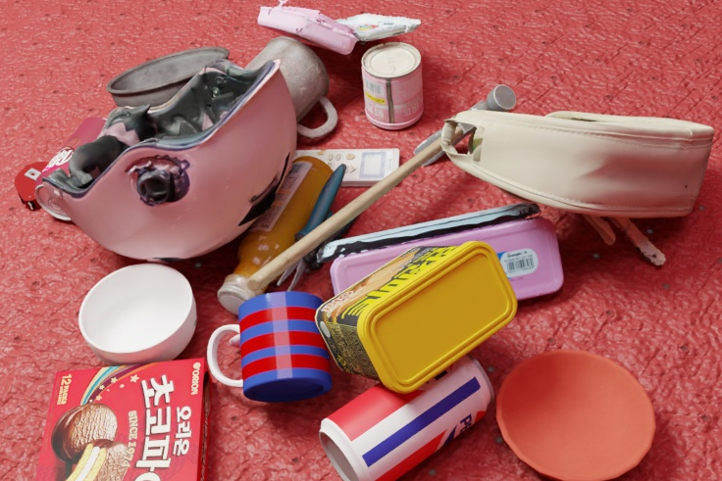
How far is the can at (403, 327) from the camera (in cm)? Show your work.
Edge pixels: (337, 365), (500, 262)
Real size parallel to the image plane ≈ 15.6 cm
Size in pixels = √((500 − 337)² + (365 − 262)²) = 193 px
Focal length ≈ 900 px
Depth = focal length × real size ÷ size in pixels = 900 × 15.6 ÷ 193 = 72.7 cm
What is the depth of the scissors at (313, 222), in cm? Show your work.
Edge pixels: (346, 166), (275, 284)
Real size parallel to the image plane ≈ 13.6 cm
Size in pixels = √((346 − 275)² + (284 − 166)²) = 138 px
Depth = focal length × real size ÷ size in pixels = 900 × 13.6 ÷ 138 = 88.7 cm
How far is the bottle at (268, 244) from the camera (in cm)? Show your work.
Edge pixels: (320, 159), (225, 308)
Real size parallel to the image plane ≈ 17.4 cm
Size in pixels = √((320 − 225)² + (308 − 159)²) = 177 px
Depth = focal length × real size ÷ size in pixels = 900 × 17.4 ÷ 177 = 88.5 cm
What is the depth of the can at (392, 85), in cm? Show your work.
Edge pixels: (392, 42), (392, 130)
Real size parallel to the image plane ≈ 9.9 cm
Size in pixels = 130 − 42 = 88 px
Depth = focal length × real size ÷ size in pixels = 900 × 9.9 ÷ 88 = 101.2 cm
